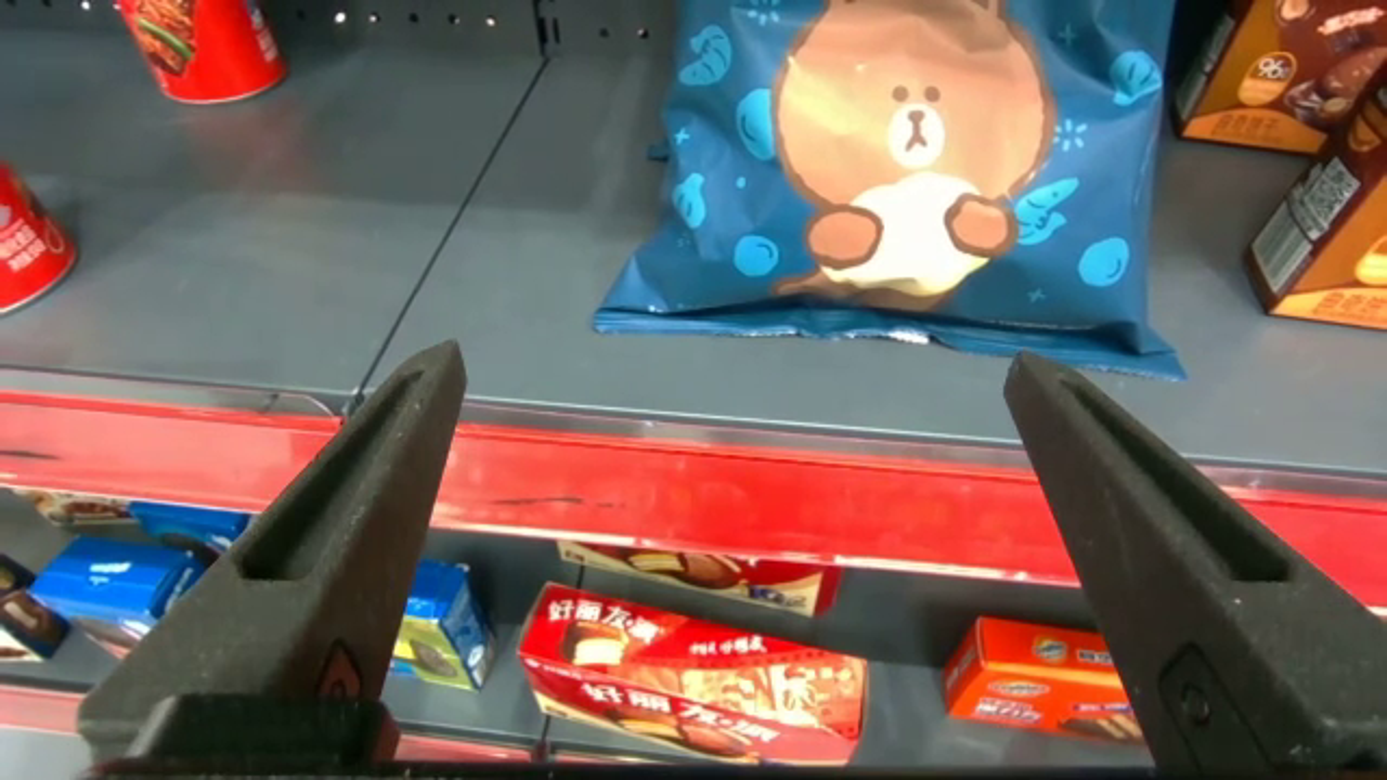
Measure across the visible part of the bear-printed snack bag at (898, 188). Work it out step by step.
Physical size ≈ 14.8 cm
Edges: (668, 188), (1151, 188)
Size in pixels = 1151 - 668 = 483 px
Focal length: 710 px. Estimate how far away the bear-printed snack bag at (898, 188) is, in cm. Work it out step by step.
Distance from the camera = focal length · physical size / size in pixels = 710 · 14.8 / 483 = 21.8 cm
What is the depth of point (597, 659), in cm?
47.2
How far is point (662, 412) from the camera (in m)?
0.23
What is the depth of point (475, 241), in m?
0.29
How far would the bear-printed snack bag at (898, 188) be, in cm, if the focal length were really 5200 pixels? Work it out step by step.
Distance from the camera = focal length · physical size / size in pixels = 5200 · 14.8 / 483 = 159.3 cm
